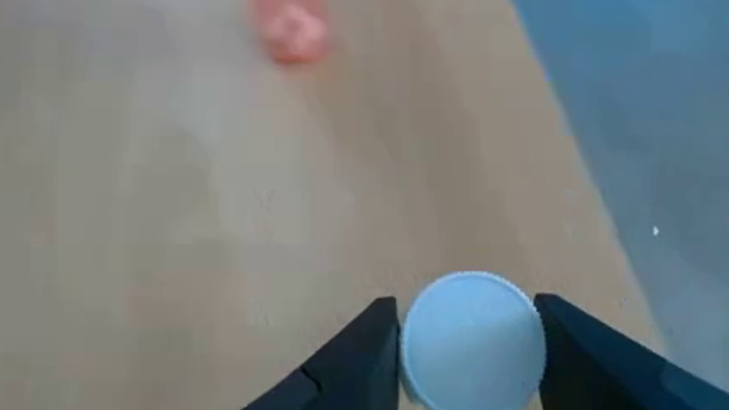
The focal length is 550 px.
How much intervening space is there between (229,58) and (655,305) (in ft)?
3.873

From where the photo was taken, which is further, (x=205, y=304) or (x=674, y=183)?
(x=674, y=183)

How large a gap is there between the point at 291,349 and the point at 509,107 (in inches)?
4.09

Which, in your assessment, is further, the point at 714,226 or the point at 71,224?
the point at 714,226

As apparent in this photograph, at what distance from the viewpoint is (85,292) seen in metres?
0.165

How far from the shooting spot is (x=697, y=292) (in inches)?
44.43

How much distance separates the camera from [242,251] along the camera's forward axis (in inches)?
6.59

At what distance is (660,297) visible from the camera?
1125 millimetres

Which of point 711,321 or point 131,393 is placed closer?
point 131,393

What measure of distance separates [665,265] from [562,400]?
124.6cm

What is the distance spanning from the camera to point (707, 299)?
1.124 meters

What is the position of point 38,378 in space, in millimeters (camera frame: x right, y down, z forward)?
(-89, 48, 158)

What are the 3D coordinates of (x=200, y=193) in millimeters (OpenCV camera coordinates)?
(-49, -3, 173)

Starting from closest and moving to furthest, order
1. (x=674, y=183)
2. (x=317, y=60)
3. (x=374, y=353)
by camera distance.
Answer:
(x=374, y=353), (x=317, y=60), (x=674, y=183)

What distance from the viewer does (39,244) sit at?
170mm

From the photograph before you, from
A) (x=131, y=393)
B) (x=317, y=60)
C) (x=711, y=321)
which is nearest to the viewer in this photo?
(x=131, y=393)

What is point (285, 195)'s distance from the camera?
172 millimetres

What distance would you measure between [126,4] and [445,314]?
16.2 centimetres

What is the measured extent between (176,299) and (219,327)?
1.5 cm

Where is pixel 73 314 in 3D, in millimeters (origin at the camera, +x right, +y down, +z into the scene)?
(-82, 31, 163)

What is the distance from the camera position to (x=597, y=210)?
16.9 cm

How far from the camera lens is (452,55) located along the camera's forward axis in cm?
18.7

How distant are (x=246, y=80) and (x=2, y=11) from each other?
8.4 cm
